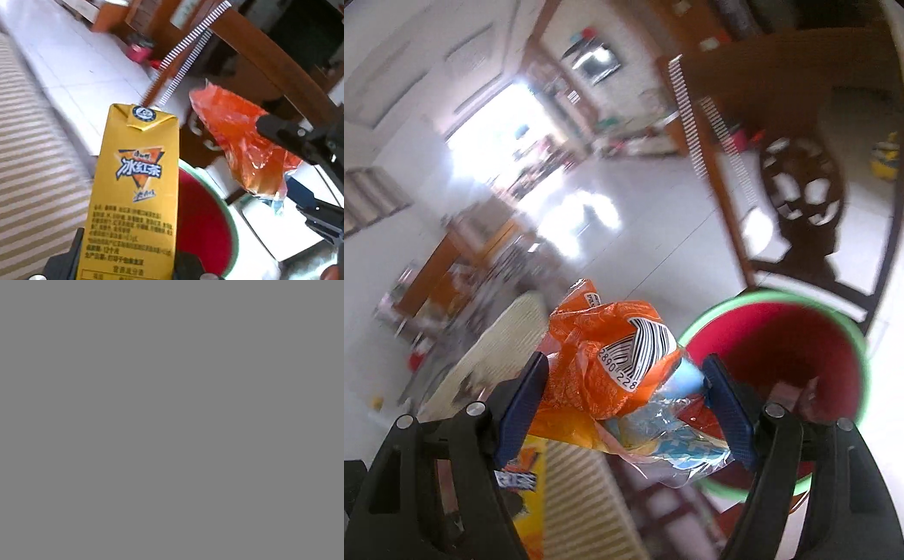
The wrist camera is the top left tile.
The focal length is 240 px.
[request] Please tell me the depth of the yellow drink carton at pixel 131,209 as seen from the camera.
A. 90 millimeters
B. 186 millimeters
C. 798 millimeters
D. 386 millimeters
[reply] A. 90 millimeters
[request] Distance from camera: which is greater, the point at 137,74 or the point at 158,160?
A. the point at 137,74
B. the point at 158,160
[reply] A. the point at 137,74
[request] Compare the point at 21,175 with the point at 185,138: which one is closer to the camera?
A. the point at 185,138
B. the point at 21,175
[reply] B. the point at 21,175
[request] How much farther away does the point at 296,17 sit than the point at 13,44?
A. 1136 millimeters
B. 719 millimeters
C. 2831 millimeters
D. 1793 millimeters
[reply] C. 2831 millimeters
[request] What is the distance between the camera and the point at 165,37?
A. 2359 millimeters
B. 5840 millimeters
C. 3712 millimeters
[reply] A. 2359 millimeters
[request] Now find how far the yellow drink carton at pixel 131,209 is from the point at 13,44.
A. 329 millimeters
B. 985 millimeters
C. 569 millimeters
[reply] A. 329 millimeters
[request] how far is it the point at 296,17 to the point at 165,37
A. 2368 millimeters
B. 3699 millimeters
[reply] A. 2368 millimeters
